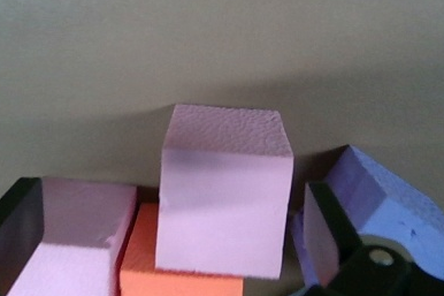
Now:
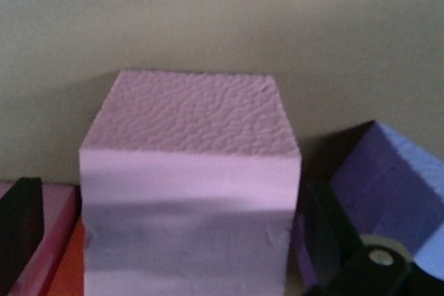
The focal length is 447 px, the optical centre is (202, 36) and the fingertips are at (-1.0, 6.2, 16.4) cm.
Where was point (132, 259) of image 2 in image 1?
[188, 222]
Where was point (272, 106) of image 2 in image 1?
[277, 129]
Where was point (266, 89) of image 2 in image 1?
[273, 119]
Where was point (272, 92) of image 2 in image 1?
[277, 121]
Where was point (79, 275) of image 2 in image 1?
[152, 235]
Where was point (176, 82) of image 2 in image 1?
[214, 112]
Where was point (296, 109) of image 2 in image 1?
[294, 135]
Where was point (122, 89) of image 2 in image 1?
[179, 115]
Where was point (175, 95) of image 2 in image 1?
[214, 120]
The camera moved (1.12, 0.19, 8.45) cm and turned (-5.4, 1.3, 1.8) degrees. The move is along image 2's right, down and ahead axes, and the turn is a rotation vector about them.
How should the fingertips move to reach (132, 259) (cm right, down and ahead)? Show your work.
In image 1: (188, 222)
Lens distortion: small
With the camera's turn undone = (188, 222) rotated by (5.4, -1.3, -1.8) degrees = (183, 175)
Disparity in y = 175 − 259 = -84 px
Pixels from centre = 175 − 36 = 139 px
Depth = (focal length × move down − pixels from centre × move ahead) ÷ disparity = (447 × 0.19 − 139 × 8.45) ÷ (-84) = (84.93 − 1174.55) ÷ (-84) = -1089.62 ÷ (-84) = 13.0 cm
Right of the camera = (x − centre x) × depth ÷ focal length = (132 − 202) × 13.0 ÷ 447 = -2.0 cm
Down from the camera = (y − centre y) × depth ÷ focal length = (259 − 36) × 13.0 ÷ 447 = 6.5 cm
From the fingertips = (right, down, depth) − fingertips = (-2.0, 6.5, 13.0) − (-1.0, 6.2, 16.4) = (-1.0, 0.3, -3.4) cm
Between the fingers? maybe
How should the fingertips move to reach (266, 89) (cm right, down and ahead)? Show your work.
In image 1: (273, 119)
Lens distortion: small
With the camera's turn undone = (273, 119) rotated by (5.4, -1.3, -1.8) degrees = (264, 74)
Disparity in y = 74 − 89 = -15 px
Pixels from centre = 74 − 36 = 38 px
Depth = (focal length × move down − pixels from centre × move ahead) ÷ disparity = (447 × 0.19 − 38 × 8.45) ÷ (-15) = (84.93 − 321.1) ÷ (-15) = -236.17 ÷ (-15) = 15.7 cm
Right of the camera = (x − centre x) × depth ÷ focal length = (266 − 202) × 15.7 ÷ 447 = 2.2 cm
Down from the camera = (y − centre y) × depth ÷ focal length = (89 − 36) × 15.7 ÷ 447 = 1.9 cm
From the fingertips = (right, down, depth) − fingertips = (2.2, 1.9, 15.7) − (-1.0, 6.2, 16.4) = (3.2, -4.3, -0.7) cm
Between the fingers? no
